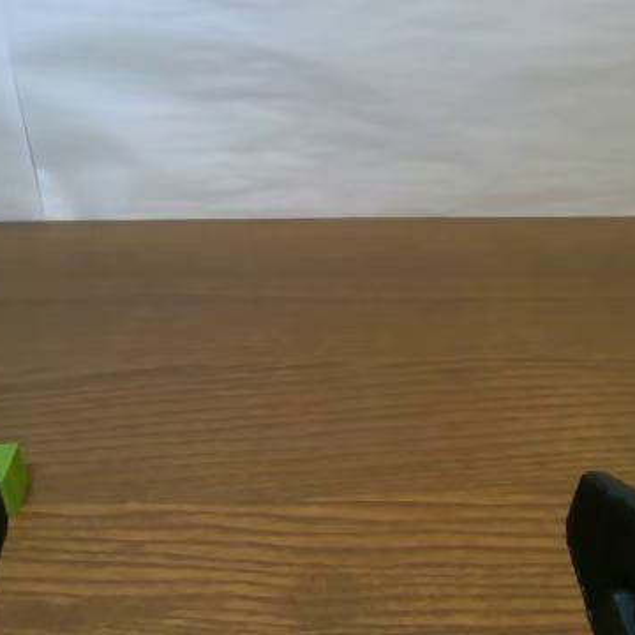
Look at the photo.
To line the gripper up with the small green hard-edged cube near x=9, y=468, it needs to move 14 cm left.
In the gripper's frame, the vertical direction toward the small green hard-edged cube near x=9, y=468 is down.
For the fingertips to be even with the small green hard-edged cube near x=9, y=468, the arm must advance 15 cm.
